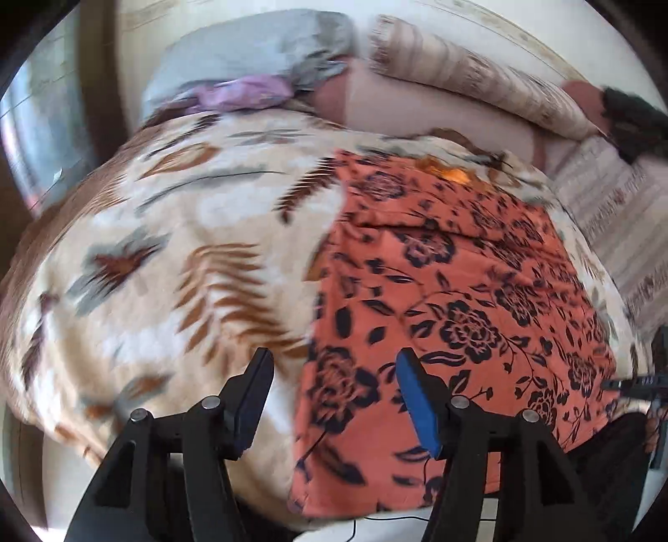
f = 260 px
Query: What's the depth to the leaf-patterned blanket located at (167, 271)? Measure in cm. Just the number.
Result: 23.7
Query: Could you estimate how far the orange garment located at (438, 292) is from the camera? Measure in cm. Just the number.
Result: 26.5
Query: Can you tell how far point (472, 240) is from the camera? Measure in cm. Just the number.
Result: 32.5
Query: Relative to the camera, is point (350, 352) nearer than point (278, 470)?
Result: No
